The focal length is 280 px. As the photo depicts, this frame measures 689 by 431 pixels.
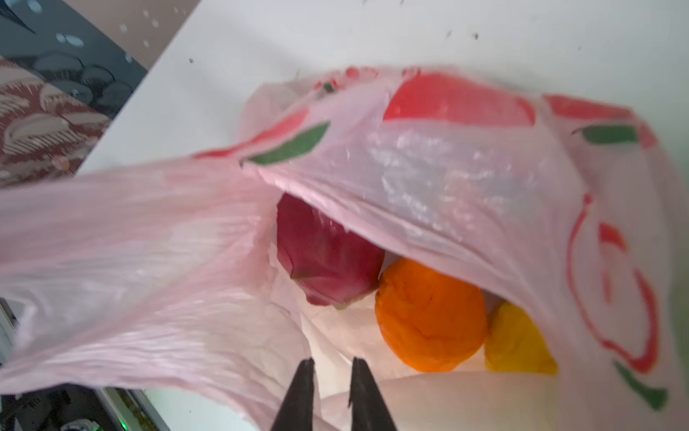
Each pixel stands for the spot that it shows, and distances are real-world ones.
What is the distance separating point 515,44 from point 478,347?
0.249 meters

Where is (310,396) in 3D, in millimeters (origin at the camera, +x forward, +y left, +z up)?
(76, 9, -46)

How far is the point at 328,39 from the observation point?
0.990 feet

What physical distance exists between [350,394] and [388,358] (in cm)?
15.3

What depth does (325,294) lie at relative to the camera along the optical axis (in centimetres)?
18.5

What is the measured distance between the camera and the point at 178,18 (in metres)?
0.405

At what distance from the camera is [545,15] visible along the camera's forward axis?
26.1 centimetres

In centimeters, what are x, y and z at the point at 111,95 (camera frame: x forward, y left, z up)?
(38.6, 33.7, 16.2)

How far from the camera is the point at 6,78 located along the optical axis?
0.297 m

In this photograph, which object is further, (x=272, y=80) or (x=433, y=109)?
(x=272, y=80)

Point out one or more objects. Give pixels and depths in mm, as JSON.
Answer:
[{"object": "orange", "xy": [431, 314], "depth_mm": 168}, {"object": "magenta dragon fruit", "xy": [326, 258], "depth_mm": 175}]

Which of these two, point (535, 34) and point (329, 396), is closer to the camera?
point (329, 396)

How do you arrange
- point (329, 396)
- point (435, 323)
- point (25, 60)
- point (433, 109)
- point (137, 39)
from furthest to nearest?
point (137, 39), point (25, 60), point (329, 396), point (435, 323), point (433, 109)

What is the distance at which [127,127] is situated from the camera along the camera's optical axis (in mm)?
335

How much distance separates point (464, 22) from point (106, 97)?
0.469 metres

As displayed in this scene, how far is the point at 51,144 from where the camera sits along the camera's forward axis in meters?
0.358

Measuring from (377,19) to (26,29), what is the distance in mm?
385

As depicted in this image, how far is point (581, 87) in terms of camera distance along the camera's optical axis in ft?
0.795
